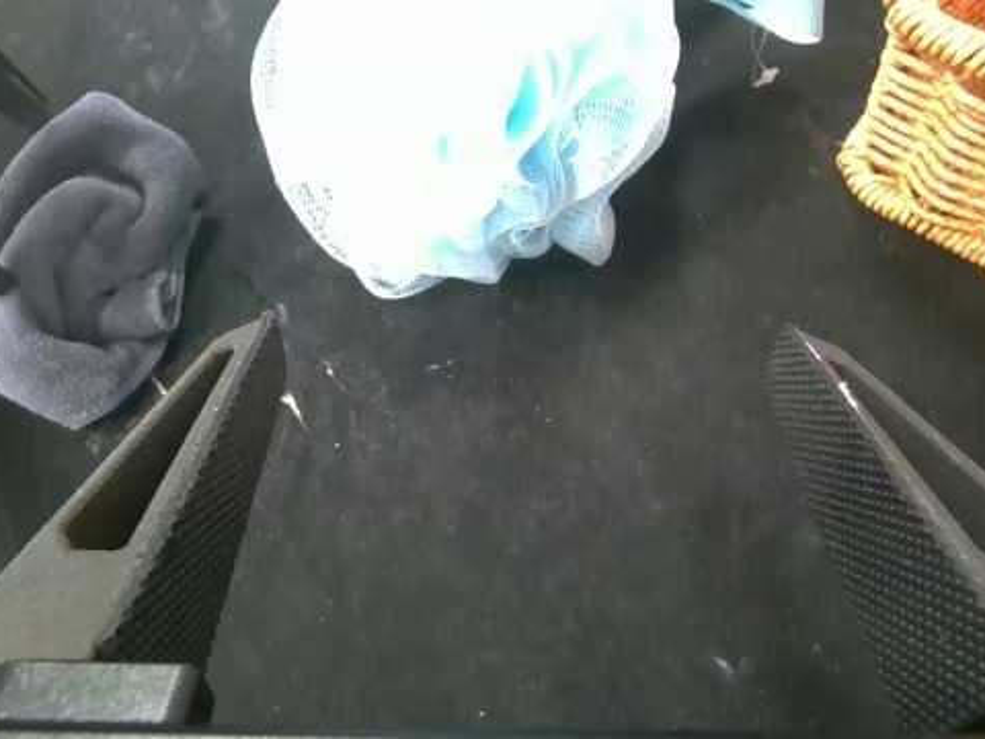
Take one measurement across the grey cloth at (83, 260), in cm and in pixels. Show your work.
Real size ≈ 12.7 cm
Endpoints: (13, 401), (153, 122)
Apparent size = √((153 − 13)² + (401 − 122)²) = 312 px
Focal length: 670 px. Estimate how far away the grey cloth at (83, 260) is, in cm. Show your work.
Depth = focal length × real size / apparent size = 670 × 12.7 / 312 = 27.3 cm
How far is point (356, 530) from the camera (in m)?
0.222
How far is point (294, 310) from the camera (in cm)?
26.9
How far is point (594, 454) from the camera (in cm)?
20.9
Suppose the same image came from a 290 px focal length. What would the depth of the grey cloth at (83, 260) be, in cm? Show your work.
Depth = focal length × real size / apparent size = 290 × 12.7 / 312 = 11.8 cm
